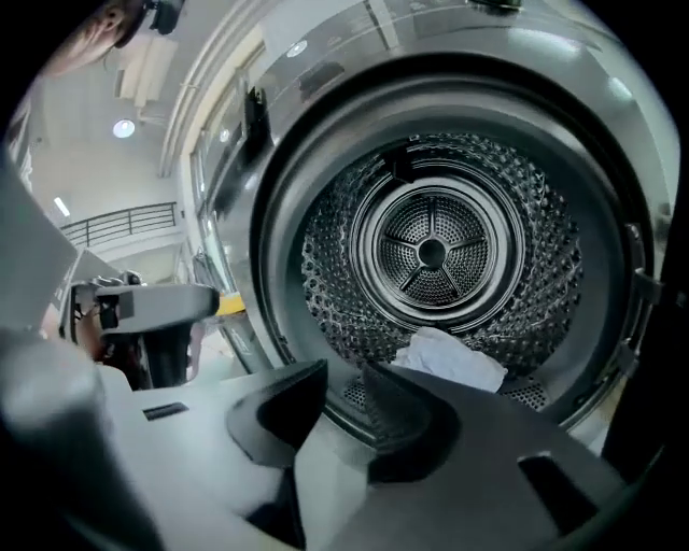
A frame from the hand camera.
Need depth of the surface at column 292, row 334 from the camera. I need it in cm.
Estimated at 25.3 centimeters.
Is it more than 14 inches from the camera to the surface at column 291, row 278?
No.
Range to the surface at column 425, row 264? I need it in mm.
I'd estimate 532 millimeters.
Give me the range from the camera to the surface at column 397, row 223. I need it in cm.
Around 53.8 centimeters.
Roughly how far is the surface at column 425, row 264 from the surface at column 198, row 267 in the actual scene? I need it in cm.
About 324.7 centimeters apart.
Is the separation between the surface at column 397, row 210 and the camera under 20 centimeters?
No.
